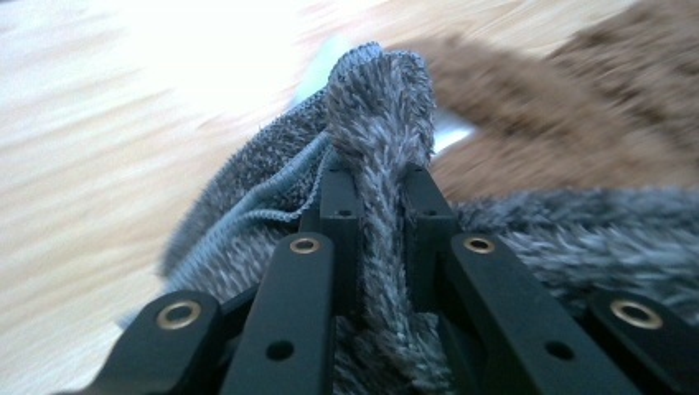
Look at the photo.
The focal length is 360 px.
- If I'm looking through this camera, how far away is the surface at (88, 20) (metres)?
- approx. 0.296 metres
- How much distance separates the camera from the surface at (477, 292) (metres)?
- approx. 0.063 metres
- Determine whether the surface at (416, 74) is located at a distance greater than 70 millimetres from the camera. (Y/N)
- Y
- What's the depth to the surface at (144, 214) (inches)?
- approx. 8.3 inches
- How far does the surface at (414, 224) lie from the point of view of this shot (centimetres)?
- approx. 8.5 centimetres
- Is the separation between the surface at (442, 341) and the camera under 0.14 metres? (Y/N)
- Y
